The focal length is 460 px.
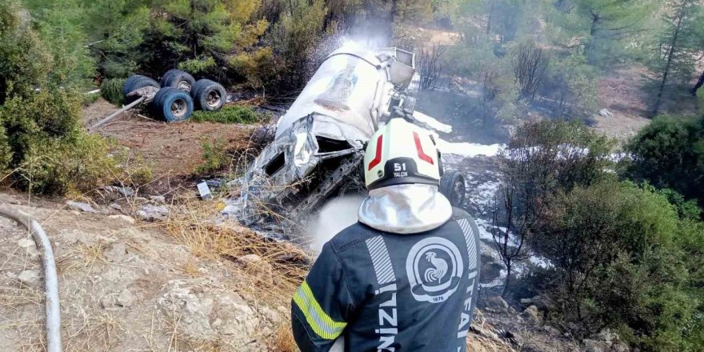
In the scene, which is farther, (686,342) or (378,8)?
(378,8)

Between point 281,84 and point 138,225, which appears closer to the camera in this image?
point 138,225

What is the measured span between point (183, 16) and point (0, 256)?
10.6m

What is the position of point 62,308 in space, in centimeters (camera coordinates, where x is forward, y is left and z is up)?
(296, 186, -85)

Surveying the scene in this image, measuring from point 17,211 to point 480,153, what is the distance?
33.0 feet

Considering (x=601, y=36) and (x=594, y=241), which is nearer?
(x=594, y=241)

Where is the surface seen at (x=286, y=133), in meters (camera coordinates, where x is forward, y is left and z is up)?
(6.59, 0.94, 0.61)

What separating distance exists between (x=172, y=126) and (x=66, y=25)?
2.68 metres

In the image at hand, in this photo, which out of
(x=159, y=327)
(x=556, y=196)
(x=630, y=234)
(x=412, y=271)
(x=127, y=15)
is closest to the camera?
(x=412, y=271)

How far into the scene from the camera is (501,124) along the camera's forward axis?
13602 mm

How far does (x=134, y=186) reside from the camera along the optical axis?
6.90 metres

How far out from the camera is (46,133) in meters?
5.80

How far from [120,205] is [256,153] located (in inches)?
143

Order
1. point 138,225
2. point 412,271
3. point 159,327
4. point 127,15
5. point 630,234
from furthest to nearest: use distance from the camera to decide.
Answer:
point 127,15, point 630,234, point 138,225, point 159,327, point 412,271

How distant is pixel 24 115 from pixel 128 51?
23.1 feet

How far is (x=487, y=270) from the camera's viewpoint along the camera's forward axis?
7441mm

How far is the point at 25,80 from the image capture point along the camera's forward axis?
18.6 ft

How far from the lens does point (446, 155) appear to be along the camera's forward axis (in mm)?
11164

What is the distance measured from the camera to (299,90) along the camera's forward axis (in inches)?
509

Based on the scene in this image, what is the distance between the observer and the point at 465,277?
1746mm

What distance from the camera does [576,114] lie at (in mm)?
14805

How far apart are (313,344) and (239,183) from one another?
5268 mm

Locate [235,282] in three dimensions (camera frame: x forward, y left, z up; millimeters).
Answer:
(3742, 942, -865)
